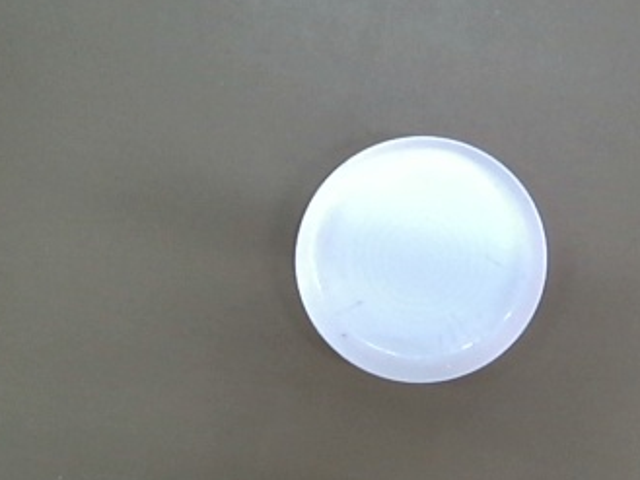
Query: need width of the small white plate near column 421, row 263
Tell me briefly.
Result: Probably around 18.7 cm.
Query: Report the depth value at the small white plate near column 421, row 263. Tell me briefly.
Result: Roughly 56.8 cm.
